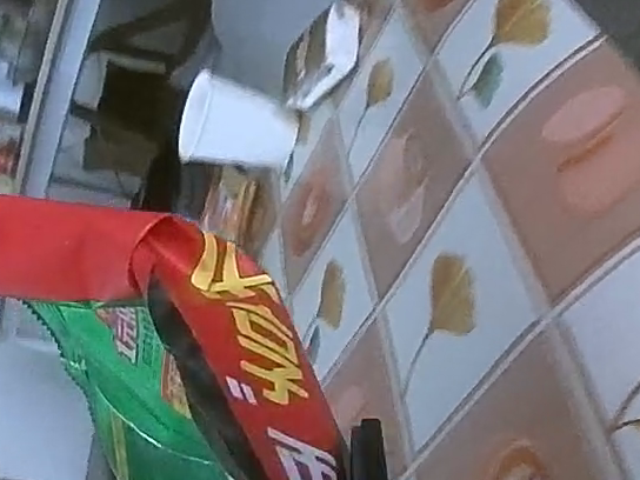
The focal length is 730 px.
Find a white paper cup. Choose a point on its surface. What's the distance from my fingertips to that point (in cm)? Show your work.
Where the fingertips would meet: at (338, 475), depth ≈ 12.9 cm
White paper cup: at (232, 125), depth ≈ 55.6 cm
Ahead = object depth - fingertip depth = 55.6 - 12.9 = 42.7 cm
Right of the fingertips ≈ -7.9 cm
Down from the fingertips ≈ -15.4 cm
Total distance = √(ahead² + right² + down²) = √(42.7² + (-7.9)² + (-15.4)²) = 46.1 cm
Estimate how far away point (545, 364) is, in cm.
23.9
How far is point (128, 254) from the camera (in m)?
0.117
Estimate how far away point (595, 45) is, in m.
0.277
